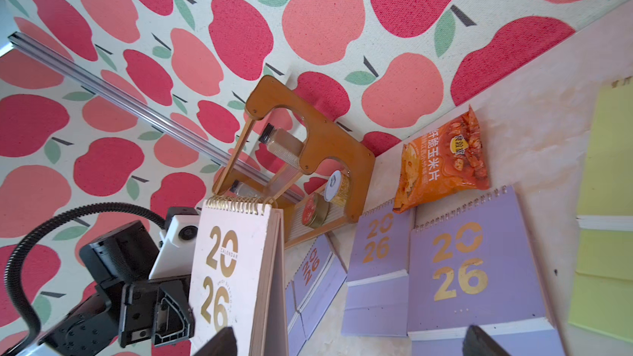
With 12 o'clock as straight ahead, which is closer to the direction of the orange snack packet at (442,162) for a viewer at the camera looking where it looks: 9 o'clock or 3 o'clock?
3 o'clock
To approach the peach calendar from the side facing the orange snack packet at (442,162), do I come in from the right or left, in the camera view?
right
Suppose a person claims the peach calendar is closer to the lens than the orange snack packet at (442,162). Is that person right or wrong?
right
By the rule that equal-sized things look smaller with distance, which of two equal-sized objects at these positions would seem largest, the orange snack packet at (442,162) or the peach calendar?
the peach calendar
